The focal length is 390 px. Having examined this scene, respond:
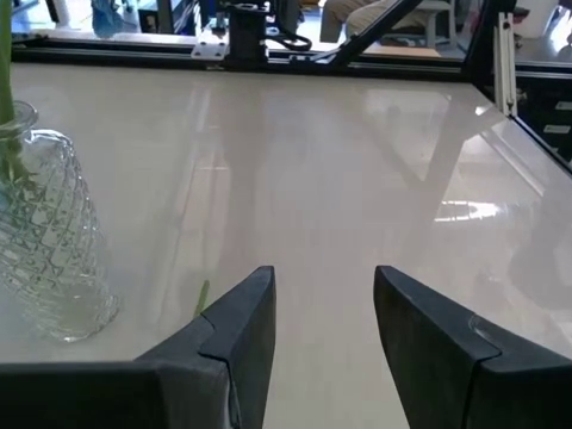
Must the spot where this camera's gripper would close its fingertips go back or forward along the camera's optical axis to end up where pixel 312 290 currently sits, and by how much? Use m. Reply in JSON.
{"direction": "forward", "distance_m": 0.167}

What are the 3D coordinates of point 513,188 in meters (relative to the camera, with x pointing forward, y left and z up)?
(0.392, -0.233, 0.026)

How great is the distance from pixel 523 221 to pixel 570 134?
436mm

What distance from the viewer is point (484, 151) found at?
17.64 inches

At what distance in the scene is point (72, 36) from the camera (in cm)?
62.7

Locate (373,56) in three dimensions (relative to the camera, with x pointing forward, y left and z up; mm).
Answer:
(630, -143, 258)

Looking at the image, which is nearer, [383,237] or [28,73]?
[383,237]

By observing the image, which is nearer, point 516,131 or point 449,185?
point 449,185

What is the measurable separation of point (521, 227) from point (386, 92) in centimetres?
30.2

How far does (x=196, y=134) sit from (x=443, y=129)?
1.003 feet

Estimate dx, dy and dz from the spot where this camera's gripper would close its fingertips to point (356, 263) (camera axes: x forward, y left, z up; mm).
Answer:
(189, -44, -18)

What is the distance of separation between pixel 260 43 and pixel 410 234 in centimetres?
39.5

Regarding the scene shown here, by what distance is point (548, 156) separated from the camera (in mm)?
446

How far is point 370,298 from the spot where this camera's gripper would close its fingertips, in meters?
0.176

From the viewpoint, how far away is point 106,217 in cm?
32.1

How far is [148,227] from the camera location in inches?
12.41

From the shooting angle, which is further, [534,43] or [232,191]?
[534,43]

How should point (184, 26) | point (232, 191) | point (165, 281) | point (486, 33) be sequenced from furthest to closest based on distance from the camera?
point (184, 26) > point (486, 33) > point (232, 191) > point (165, 281)

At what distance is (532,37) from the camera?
11.716 ft

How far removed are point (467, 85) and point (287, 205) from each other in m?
0.436

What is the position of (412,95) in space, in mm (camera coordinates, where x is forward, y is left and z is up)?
(563, -186, 173)

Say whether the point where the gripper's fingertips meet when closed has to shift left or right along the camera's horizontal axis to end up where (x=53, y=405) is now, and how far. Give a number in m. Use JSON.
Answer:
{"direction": "left", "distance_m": 0.033}

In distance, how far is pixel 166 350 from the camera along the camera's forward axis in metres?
0.061

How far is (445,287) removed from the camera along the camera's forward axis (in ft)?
0.934

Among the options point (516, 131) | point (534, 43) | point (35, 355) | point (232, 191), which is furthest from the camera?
point (534, 43)

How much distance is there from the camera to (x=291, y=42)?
62.5 cm

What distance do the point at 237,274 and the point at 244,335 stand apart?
0.716 ft
